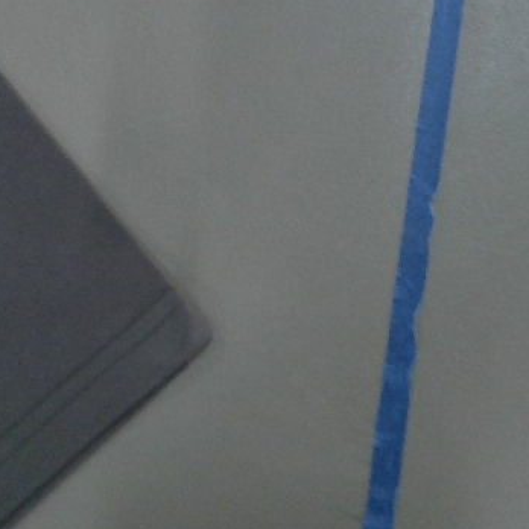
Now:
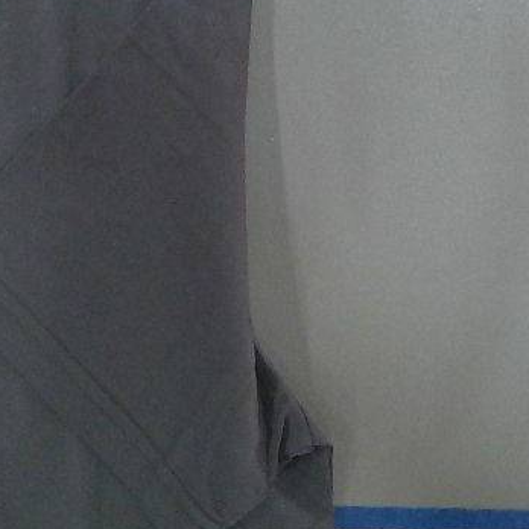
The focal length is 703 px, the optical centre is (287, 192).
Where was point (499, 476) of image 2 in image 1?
out of view
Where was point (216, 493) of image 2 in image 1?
out of view
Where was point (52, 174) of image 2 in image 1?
out of view
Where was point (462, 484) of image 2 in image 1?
out of view
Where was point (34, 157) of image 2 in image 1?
out of view
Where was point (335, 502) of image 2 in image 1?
out of view
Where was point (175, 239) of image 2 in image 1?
out of view
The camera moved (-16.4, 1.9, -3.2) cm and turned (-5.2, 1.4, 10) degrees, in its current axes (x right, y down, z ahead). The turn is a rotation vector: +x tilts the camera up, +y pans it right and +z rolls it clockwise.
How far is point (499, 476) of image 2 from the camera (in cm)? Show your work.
In image 1: out of view, so can't triangulate
Estimated depth ~ 28.6 cm
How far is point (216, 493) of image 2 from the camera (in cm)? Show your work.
In image 1: out of view, so can't triangulate
Estimated depth ~ 28.8 cm
